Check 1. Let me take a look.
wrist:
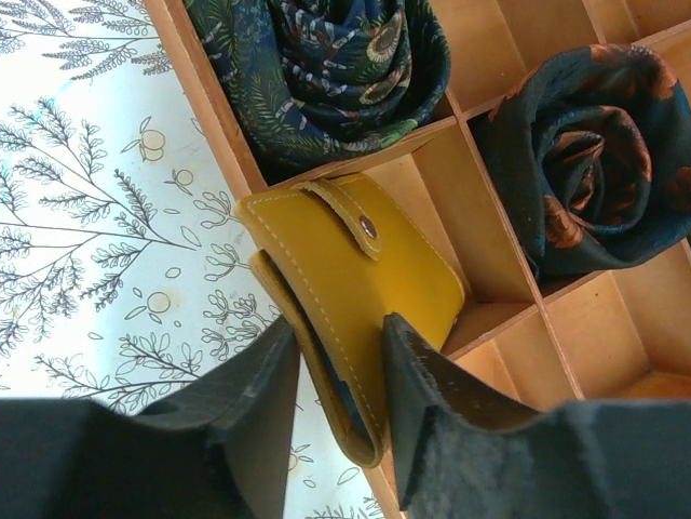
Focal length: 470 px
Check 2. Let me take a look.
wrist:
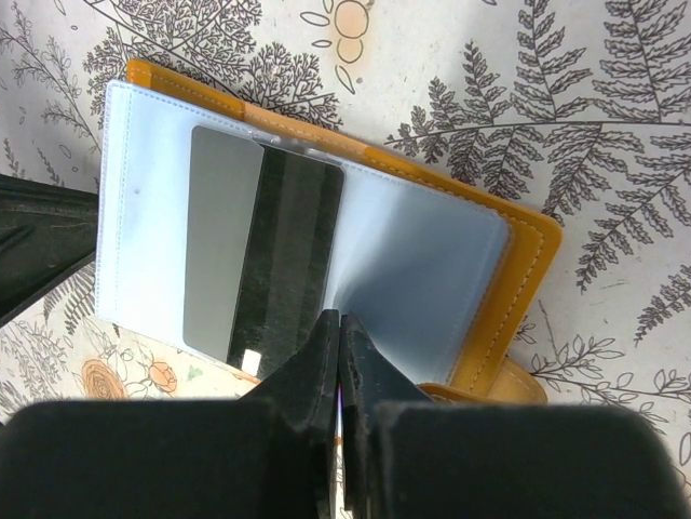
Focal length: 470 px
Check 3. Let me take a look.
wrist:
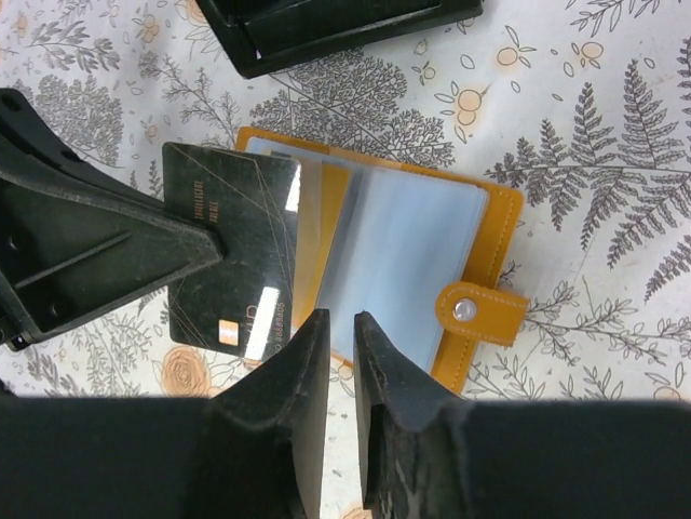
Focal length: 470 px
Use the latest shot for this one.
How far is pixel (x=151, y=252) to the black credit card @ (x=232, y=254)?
Best guess: 3.2 cm.
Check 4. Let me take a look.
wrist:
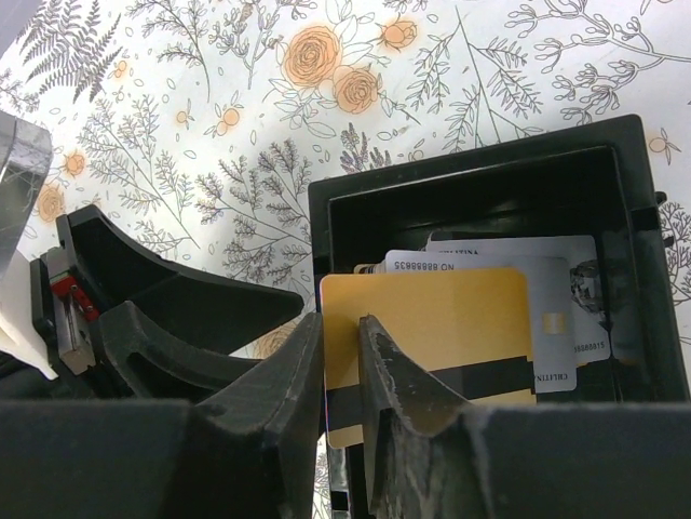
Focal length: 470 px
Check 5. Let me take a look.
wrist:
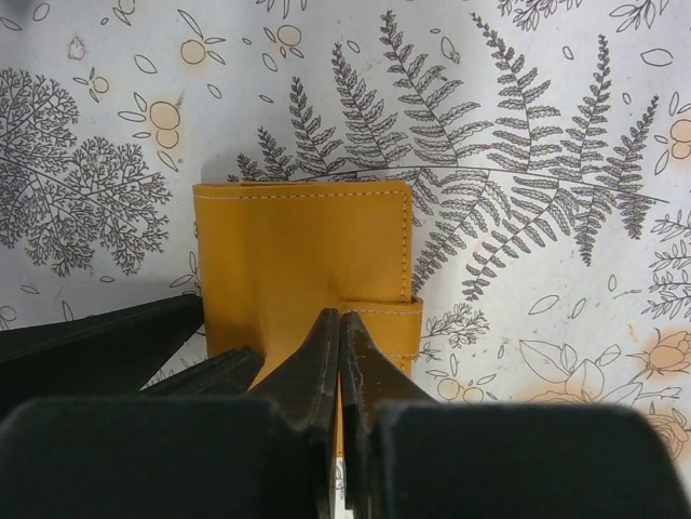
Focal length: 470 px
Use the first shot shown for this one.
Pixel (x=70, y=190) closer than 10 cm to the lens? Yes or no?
No
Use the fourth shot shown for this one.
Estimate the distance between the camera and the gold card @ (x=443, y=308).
I'd estimate 16.5 cm.
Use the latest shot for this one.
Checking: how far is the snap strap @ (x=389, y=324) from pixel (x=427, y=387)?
Best guess: 4.4 cm.
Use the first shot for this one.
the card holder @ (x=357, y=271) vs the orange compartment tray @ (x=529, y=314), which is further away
The orange compartment tray is more distant.
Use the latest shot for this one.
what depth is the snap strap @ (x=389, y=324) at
Somewhere near 16.0 cm.
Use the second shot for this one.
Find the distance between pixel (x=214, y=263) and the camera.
It's 16.1 cm away.
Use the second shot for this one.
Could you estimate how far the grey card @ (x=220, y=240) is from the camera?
It's about 15.7 cm away.
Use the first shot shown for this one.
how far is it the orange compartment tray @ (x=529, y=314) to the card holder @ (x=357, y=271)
Estimated: 8.5 cm.
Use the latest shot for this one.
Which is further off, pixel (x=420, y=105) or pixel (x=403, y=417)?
Looks like pixel (x=420, y=105).
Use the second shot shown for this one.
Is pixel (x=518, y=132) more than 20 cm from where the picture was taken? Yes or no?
No
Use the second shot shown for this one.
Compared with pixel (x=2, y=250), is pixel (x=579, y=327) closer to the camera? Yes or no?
Yes
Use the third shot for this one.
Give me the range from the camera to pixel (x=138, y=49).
It's about 30.9 cm away.
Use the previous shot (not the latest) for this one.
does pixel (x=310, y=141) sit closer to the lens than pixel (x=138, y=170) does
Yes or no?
Yes
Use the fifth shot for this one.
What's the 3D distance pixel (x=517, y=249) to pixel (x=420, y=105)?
The distance is about 6.3 cm.
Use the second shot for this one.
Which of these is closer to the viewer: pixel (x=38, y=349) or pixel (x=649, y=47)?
Pretty sure it's pixel (x=649, y=47).
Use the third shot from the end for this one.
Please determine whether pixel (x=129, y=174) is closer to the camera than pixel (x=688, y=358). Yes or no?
No
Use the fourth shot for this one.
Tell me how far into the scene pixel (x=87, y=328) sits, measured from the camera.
The depth is 16.0 cm.
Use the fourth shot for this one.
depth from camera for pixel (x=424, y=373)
About 9.4 cm from the camera.
